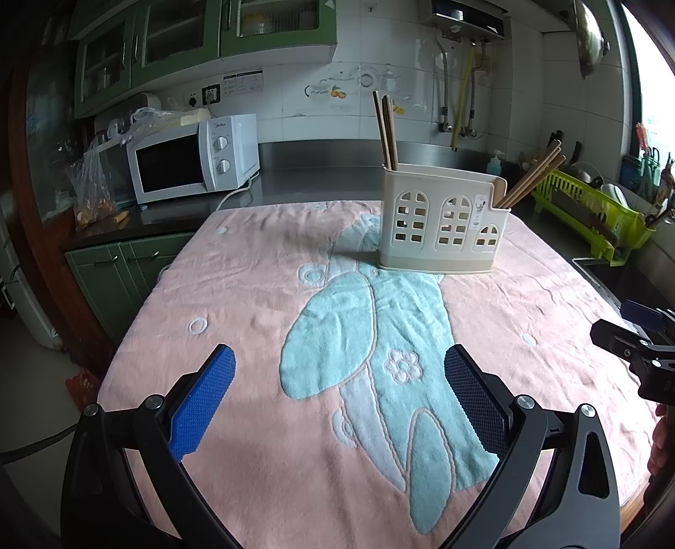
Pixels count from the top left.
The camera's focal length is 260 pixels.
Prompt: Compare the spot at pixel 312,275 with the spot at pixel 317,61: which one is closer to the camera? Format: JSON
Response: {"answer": "spot at pixel 312,275"}

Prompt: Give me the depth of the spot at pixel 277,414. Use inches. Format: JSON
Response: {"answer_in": 7.7}

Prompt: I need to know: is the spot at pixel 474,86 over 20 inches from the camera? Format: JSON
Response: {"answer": true}

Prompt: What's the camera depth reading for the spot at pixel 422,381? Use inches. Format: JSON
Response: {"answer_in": 8.8}

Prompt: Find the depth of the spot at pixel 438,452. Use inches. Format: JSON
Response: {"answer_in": 6.5}

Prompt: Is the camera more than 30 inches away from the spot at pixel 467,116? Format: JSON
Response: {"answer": true}

